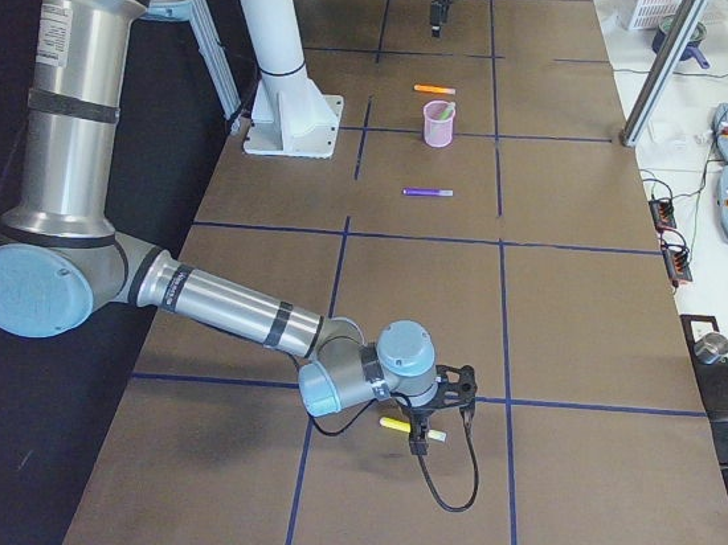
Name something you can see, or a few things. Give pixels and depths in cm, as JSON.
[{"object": "blue saucepan", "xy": [695, 52], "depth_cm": 176.5}, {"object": "purple highlighter pen", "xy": [432, 192], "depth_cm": 132.9}, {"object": "steel cup", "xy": [711, 347], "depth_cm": 108.2}, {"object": "aluminium frame post", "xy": [666, 72], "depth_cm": 123.3}, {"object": "orange black connector module", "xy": [662, 210], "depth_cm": 138.5}, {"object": "orange highlighter pen", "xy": [424, 87], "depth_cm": 158.4}]
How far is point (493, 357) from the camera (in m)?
1.062
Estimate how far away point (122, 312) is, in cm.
115.6
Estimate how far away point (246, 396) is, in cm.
101.0
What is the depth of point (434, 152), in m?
1.425
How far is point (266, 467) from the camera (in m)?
0.933
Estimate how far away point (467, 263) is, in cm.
120.0
